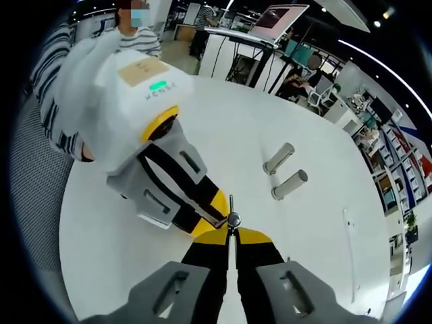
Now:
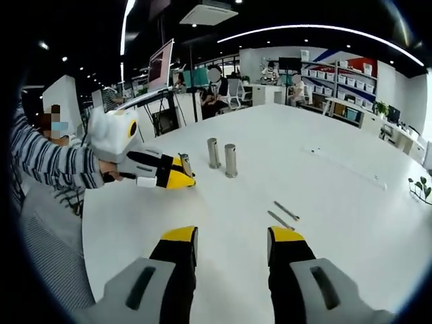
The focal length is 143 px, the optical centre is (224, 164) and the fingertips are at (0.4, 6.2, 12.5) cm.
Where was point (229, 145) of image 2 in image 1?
[302, 172]
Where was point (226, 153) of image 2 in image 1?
[293, 176]
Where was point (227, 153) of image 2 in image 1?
[294, 177]
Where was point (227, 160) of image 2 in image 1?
[287, 183]
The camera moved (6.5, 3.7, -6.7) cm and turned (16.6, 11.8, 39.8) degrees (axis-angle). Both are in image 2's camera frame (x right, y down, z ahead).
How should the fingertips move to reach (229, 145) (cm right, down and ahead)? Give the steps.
In image 1: (302, 172)
Lens distortion: too large to triangulate
Depth ≈ 26.5 cm
Right of the camera = (x - centre x) · depth / focal length = (229 - 224) · 26.5 / 143 = 0.9 cm
Down from the camera = (y - centre y) · depth / focal length = (145 - 164) · 26.5 / 143 = -3.5 cm
Offset = (right, down, depth) - fingertips = (0.9, -3.5, 26.5) - (0.4, 6.2, 12.5) = (0.5, -9.7, 14.0) cm
Would the fingertips close on that exact spot? no
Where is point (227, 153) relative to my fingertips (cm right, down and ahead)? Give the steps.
In image 1: (294, 177)
Lens distortion: too large to triangulate
Depth ≈ 26.4 cm
Right of the camera = (x - centre x) · depth / focal length = (227 - 224) · 26.4 / 143 = 0.6 cm
Down from the camera = (y - centre y) · depth / focal length = (153 - 164) · 26.4 / 143 = -2.0 cm
Offset = (right, down, depth) - fingertips = (0.6, -2.0, 26.4) - (0.4, 6.2, 12.5) = (0.2, -8.2, 13.9) cm
Would the fingertips close on that exact spot? no
